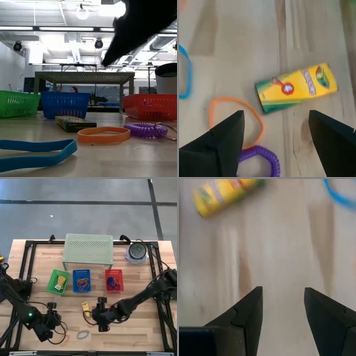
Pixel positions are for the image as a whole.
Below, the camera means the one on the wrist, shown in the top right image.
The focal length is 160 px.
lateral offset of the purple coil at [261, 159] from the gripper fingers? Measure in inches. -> Left: 0.5 inches.
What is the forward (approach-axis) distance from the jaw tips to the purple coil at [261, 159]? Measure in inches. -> 1.5 inches.
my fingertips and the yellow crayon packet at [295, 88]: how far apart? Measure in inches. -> 3.3 inches.
